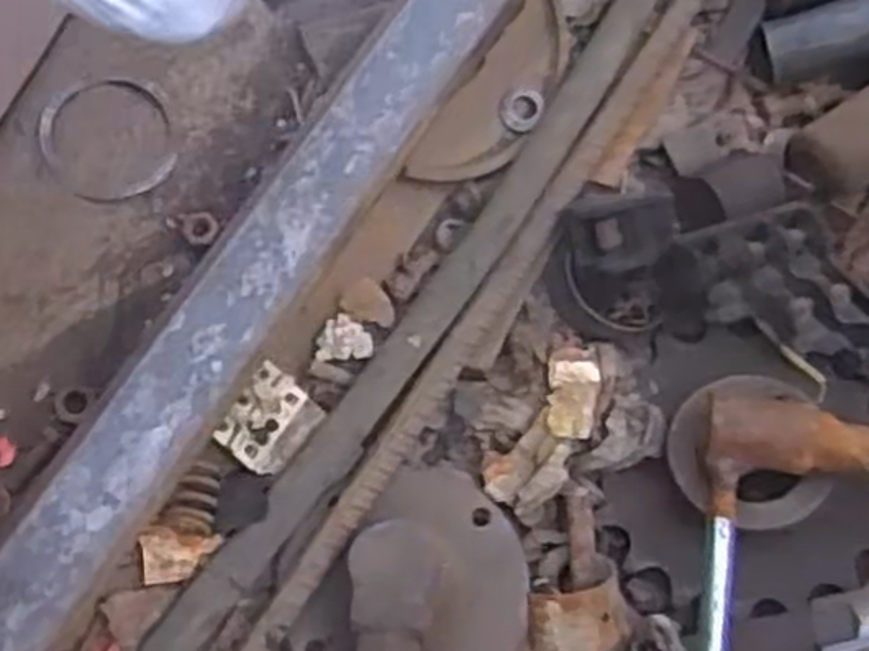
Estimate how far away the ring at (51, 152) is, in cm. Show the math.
Opposite edges: (35, 140), (176, 140)
Real size ≈ 7.2 cm
Apparent size = 176 - 35 = 141 px
Focal length ≈ 1100 px
Distance = focal length * real size / apparent size = 1100 * 7.2 / 141 = 56.2 cm
